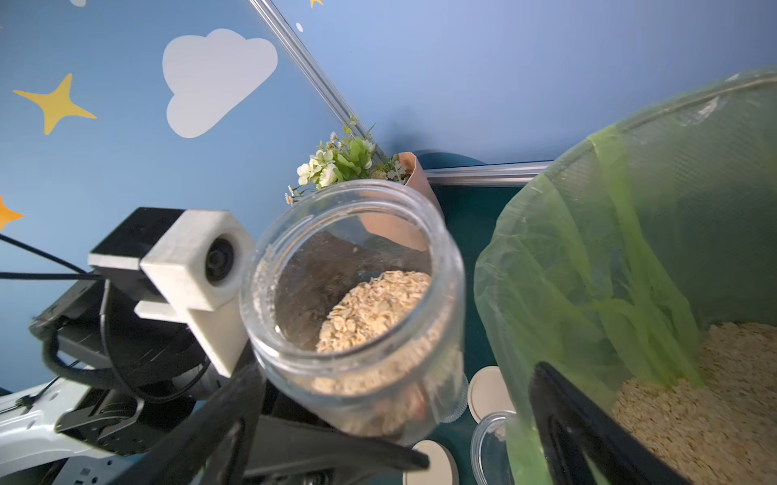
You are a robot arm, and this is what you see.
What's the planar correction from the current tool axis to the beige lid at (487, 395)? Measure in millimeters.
right by 142 millimeters, down by 297 millimeters

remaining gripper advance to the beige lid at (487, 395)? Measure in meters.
0.193 meters

